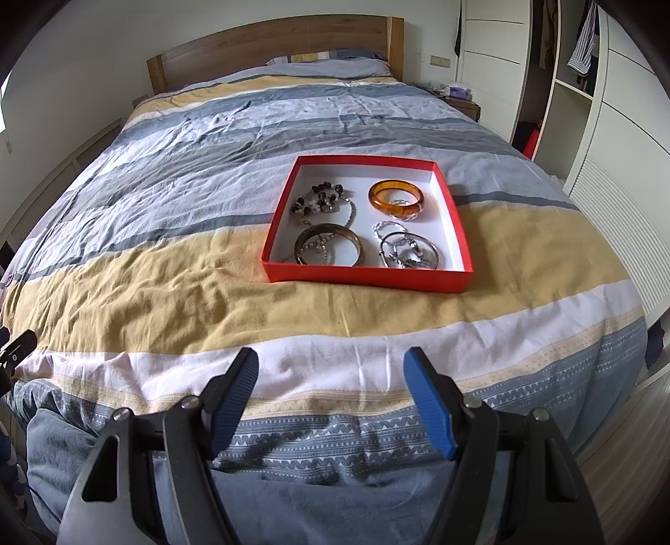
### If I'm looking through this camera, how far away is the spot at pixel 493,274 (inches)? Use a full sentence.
The distance between the lens and the spot at pixel 493,274 is 9.6 in.

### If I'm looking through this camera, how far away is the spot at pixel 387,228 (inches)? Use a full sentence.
The distance between the lens and the spot at pixel 387,228 is 11.9 in.

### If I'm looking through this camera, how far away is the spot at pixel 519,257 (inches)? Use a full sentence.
The distance between the lens and the spot at pixel 519,257 is 10.1 in.

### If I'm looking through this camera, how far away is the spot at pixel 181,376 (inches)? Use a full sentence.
The distance between the lens and the spot at pixel 181,376 is 7.5 in.

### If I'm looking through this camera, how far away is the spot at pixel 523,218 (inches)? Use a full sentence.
The distance between the lens and the spot at pixel 523,218 is 11.8 in.

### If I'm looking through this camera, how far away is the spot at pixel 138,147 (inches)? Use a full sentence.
The distance between the lens and the spot at pixel 138,147 is 26.0 in.

